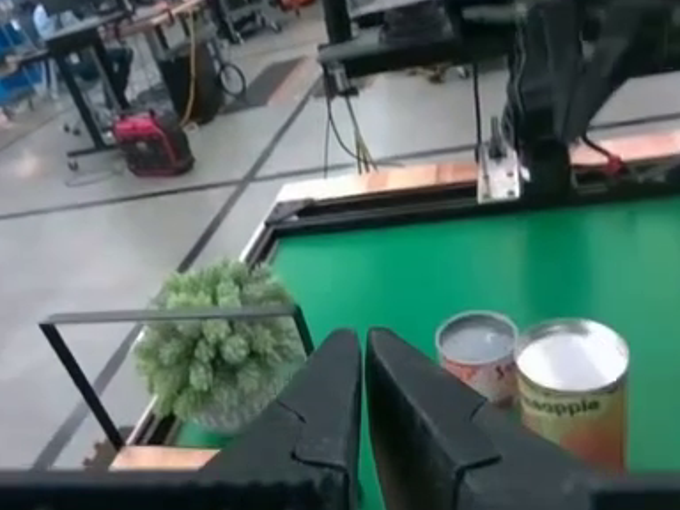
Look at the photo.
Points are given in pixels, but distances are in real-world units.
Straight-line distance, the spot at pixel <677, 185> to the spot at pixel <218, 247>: 2.3 metres.
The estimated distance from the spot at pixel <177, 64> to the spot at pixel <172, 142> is 1.2 metres.
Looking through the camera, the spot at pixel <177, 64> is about 4.6 metres away.
